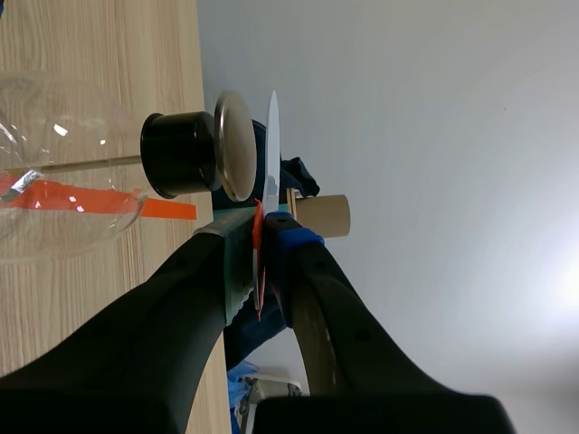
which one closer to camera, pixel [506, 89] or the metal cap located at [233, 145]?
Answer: the metal cap located at [233, 145]
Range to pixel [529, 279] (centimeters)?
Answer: about 137.5 centimeters
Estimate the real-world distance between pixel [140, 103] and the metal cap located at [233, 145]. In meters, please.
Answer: about 0.267 meters
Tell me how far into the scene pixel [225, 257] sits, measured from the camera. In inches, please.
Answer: about 3.9 inches
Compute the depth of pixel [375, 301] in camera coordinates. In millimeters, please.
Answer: about 1539 millimeters
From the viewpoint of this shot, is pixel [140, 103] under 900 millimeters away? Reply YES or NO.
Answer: YES
